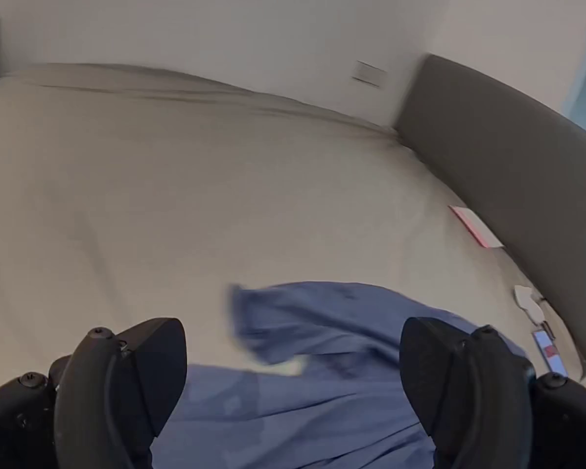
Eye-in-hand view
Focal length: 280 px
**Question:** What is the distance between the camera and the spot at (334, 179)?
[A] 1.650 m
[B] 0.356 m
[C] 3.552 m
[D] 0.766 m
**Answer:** D

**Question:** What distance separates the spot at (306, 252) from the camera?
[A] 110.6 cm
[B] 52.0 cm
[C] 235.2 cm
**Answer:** B

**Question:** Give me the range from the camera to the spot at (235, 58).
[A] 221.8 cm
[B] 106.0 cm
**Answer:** B

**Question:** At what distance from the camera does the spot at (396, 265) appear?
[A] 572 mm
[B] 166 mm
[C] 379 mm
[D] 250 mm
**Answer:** A

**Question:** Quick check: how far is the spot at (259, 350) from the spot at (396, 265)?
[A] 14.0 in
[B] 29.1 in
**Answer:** A

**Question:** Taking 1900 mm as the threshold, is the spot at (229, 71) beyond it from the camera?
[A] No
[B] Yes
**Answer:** A

